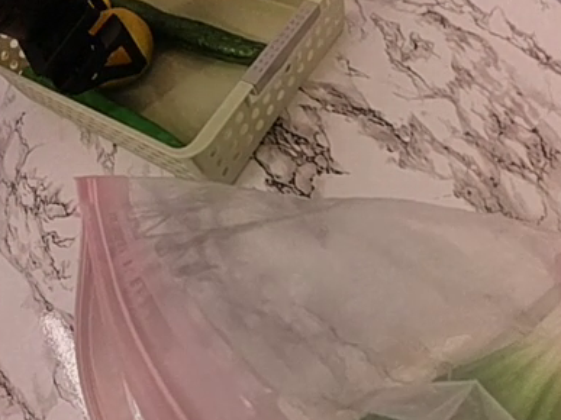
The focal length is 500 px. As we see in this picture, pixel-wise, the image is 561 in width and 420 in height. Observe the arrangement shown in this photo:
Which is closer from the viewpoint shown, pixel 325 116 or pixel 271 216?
pixel 271 216

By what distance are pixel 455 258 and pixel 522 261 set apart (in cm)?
4.7

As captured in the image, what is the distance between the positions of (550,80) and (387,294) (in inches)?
9.14

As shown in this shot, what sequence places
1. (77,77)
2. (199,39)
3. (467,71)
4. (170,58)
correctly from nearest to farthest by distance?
1. (77,77)
2. (467,71)
3. (199,39)
4. (170,58)

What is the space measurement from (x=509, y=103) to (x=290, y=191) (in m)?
0.189

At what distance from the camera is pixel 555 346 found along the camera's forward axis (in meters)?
0.278

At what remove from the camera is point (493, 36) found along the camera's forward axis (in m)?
0.393

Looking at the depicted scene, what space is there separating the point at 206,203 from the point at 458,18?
27.4cm

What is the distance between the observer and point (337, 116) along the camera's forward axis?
1.268ft

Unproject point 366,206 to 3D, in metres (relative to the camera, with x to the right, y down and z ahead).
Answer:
(0.060, -0.003, 0.349)

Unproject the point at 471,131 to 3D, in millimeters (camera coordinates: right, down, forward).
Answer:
(145, -62, 361)

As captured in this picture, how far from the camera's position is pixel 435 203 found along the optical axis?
0.344 m

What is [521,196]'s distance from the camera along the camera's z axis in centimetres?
33.4

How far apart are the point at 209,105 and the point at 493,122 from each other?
0.229 metres

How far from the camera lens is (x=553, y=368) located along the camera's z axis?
27.1 centimetres

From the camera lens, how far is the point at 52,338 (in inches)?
14.12

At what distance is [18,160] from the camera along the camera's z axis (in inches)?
17.25

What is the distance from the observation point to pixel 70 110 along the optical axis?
39.0cm

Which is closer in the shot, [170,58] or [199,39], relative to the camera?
[199,39]

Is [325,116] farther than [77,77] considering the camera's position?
Yes

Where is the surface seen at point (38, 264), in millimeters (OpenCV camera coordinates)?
(-205, 42, 388)

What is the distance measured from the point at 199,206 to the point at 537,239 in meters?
0.244

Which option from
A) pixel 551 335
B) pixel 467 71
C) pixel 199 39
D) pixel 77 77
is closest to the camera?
pixel 551 335
